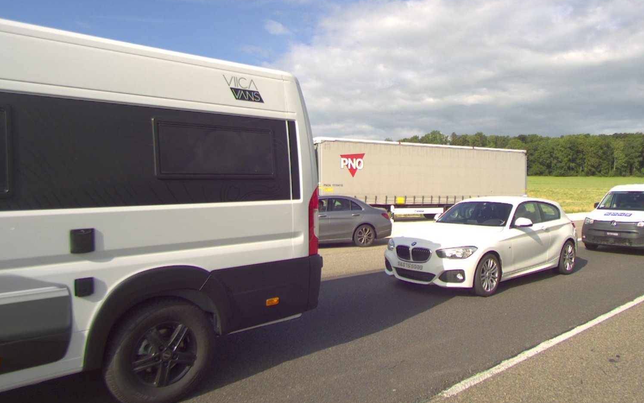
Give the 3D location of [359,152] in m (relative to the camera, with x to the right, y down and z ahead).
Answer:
(1.89, -2.33, 21.17)

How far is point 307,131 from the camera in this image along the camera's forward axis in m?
3.81

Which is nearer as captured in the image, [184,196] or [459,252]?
[184,196]

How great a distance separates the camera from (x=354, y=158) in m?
21.1

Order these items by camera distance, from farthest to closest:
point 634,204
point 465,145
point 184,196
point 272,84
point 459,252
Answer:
point 465,145, point 634,204, point 459,252, point 272,84, point 184,196

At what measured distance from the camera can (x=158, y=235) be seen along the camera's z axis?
3034mm

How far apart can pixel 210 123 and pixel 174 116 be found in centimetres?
26

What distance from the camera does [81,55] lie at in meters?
2.85

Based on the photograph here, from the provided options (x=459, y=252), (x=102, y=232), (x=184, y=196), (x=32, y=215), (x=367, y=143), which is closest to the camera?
(x=32, y=215)

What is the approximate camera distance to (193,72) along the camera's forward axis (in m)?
3.26

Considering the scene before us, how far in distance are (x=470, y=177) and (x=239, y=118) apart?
22.2 m

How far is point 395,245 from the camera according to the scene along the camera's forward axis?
6.63 metres

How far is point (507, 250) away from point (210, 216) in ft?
15.6

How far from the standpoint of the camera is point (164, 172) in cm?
306

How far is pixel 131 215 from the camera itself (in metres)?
2.94

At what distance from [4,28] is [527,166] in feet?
88.2

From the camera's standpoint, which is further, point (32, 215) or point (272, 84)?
point (272, 84)

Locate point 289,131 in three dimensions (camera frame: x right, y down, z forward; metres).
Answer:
(-0.27, -0.58, 3.69)

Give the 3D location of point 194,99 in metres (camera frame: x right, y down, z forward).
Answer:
(-0.94, -0.73, 3.23)

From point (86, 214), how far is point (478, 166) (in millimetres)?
23689

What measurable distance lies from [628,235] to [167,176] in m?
11.0

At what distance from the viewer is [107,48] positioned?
295 centimetres

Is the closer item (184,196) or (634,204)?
(184,196)
